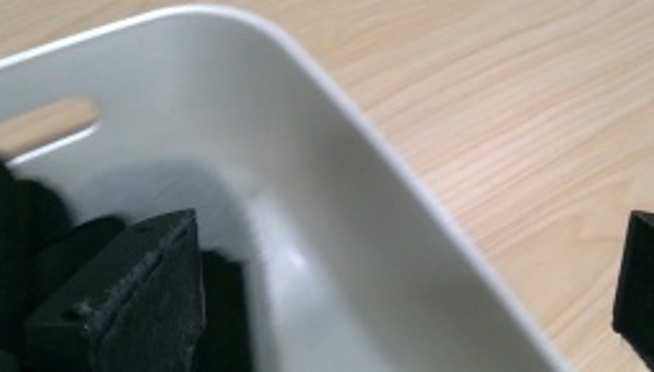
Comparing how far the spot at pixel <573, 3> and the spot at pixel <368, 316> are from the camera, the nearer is the spot at pixel <368, 316>.
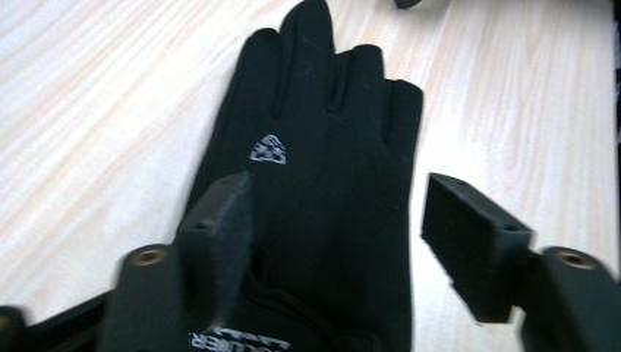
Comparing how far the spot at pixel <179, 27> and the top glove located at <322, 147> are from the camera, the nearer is the top glove located at <322, 147>.
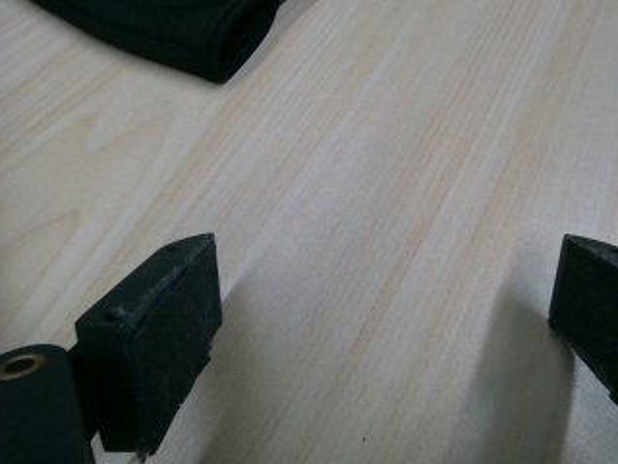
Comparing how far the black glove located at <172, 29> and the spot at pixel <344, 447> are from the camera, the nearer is the spot at pixel <344, 447>.
